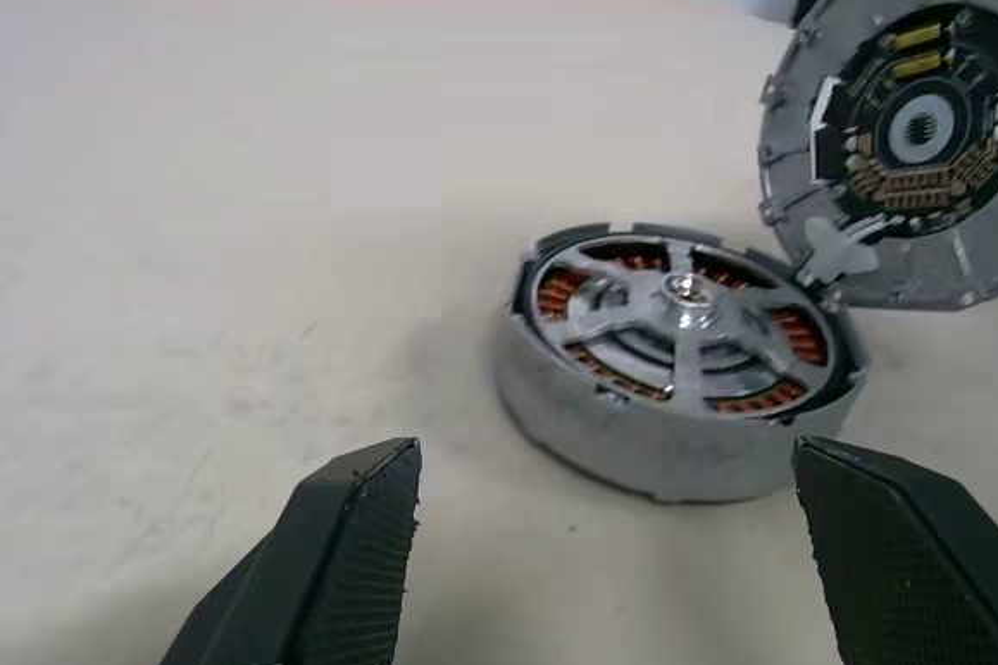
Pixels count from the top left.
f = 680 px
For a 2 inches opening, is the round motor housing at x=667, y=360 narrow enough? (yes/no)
No

